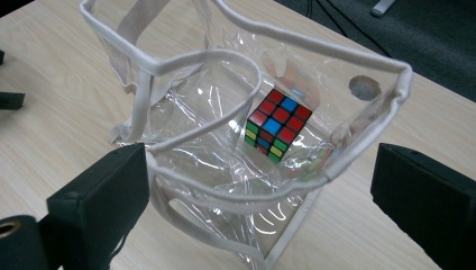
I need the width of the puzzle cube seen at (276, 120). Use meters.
Approximately 0.056 meters.
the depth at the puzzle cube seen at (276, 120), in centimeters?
Approximately 28.7 centimeters.
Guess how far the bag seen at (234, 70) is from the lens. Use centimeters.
Approximately 37.6 centimeters.
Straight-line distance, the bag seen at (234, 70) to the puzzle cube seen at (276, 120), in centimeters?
Approximately 13.2 centimeters.
